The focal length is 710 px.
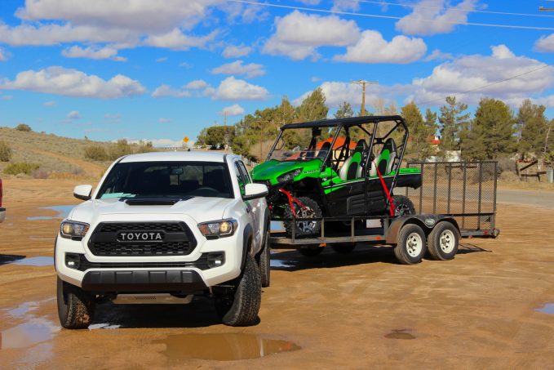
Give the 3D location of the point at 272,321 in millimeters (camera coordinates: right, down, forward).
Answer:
(-48, 1587, 8258)

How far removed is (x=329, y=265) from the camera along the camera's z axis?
1341cm

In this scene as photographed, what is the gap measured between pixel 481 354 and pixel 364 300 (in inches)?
112

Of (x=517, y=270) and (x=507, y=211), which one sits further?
(x=507, y=211)

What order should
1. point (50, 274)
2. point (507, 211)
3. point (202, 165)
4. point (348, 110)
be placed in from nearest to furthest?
1. point (202, 165)
2. point (50, 274)
3. point (507, 211)
4. point (348, 110)

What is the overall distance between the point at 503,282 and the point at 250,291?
5.08m

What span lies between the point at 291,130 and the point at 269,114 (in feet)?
215

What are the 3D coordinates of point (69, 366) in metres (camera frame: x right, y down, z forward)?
(-1.88, 1.64, 6.43)

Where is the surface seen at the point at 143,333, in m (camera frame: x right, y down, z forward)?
(-1.45, 1.61, 7.71)

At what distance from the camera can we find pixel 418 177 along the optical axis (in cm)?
1418

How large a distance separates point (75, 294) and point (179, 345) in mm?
1313

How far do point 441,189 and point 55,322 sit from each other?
9.34m

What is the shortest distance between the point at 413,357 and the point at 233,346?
1.77 m

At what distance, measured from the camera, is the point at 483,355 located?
22.3 feet

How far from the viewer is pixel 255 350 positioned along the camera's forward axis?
22.9 feet

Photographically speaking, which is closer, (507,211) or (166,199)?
(166,199)

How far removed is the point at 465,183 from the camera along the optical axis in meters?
14.7

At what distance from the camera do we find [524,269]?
12320 mm

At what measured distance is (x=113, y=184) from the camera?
882 centimetres

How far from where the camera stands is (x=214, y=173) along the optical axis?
29.1 ft

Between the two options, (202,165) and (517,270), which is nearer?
(202,165)

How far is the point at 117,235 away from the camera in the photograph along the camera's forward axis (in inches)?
283

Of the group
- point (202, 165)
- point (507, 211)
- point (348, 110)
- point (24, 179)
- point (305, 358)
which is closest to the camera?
point (305, 358)
